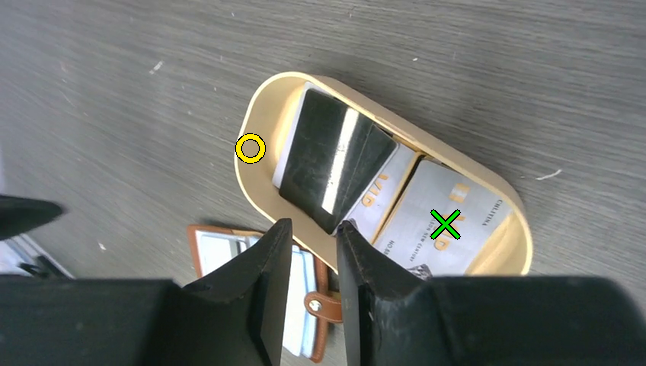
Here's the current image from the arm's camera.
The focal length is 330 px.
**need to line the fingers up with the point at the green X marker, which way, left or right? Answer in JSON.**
{"result": "right"}

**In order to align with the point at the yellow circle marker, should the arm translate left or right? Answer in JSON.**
{"result": "left"}

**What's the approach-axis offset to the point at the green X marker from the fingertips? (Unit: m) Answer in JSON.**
{"result_m": 0.026}

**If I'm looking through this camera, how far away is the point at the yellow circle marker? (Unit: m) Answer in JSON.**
{"result_m": 0.242}

